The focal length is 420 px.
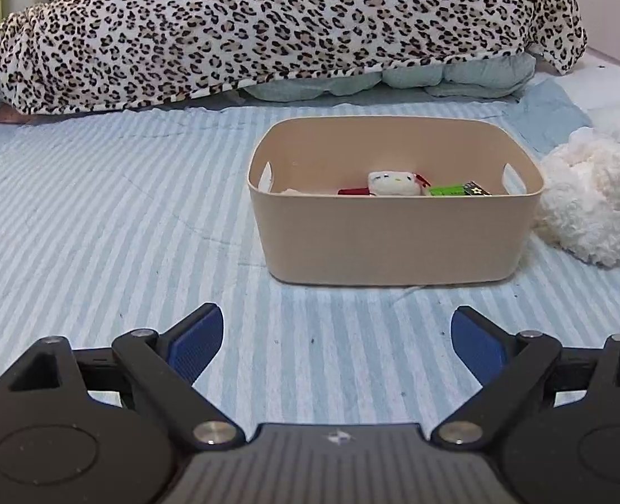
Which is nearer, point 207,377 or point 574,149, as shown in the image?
point 207,377

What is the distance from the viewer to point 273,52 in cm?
75.7

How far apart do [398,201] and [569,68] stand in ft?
2.682

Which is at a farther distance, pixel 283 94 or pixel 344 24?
pixel 283 94

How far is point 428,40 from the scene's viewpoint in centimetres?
75.3

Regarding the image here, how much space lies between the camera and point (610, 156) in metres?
0.380

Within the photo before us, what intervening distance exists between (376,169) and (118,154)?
1.474ft

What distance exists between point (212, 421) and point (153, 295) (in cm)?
38.0

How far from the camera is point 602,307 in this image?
375 mm

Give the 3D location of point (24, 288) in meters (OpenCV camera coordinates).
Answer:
(-0.336, 0.051, 0.409)

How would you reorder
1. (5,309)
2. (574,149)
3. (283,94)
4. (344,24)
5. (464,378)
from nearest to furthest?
(464,378) → (5,309) → (574,149) → (344,24) → (283,94)

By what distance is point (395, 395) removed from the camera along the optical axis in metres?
0.326

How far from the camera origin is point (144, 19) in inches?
28.53

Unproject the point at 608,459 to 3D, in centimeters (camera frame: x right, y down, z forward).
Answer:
(4.5, 3.4, 4.6)

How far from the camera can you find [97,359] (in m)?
0.090

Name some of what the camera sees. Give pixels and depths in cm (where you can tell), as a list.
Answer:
- leopard-print blanket [281,12]: 70.9 cm
- fluffy white plush [589,203]: 40.4 cm
- green packet [444,191]
- beige plastic bin [394,237]: 37.3 cm

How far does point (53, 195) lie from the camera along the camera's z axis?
22.01 inches

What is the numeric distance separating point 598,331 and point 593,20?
1.177 m
